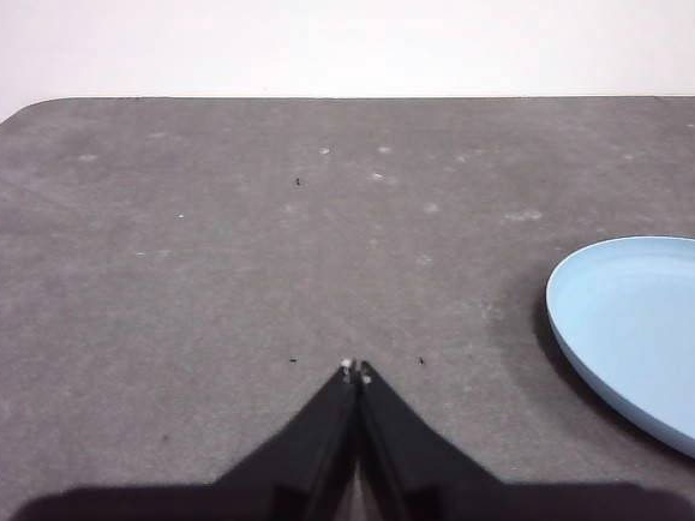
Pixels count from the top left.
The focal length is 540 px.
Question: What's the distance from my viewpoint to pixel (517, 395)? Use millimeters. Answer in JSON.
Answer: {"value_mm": 290}

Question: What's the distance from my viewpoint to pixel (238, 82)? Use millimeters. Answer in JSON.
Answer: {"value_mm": 739}

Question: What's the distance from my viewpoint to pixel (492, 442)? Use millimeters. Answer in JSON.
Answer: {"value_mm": 263}

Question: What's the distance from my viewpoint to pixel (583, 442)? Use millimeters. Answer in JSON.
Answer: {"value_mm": 264}

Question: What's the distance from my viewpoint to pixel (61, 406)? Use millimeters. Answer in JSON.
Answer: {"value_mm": 279}

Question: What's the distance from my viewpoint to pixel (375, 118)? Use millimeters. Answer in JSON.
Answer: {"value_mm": 684}

